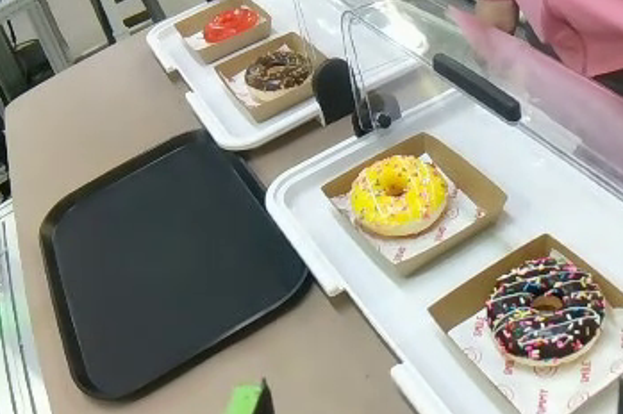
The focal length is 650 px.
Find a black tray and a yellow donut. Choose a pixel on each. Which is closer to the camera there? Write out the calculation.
Black tray: pixel (166, 257), depth ≈ 69.0 cm
Yellow donut: pixel (397, 198), depth ≈ 62.3 cm
Depths: 62.3 < 69.0
Closer to the camera: yellow donut
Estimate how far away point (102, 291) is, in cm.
67.4
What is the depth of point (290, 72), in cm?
87.8
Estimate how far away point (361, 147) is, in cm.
72.3
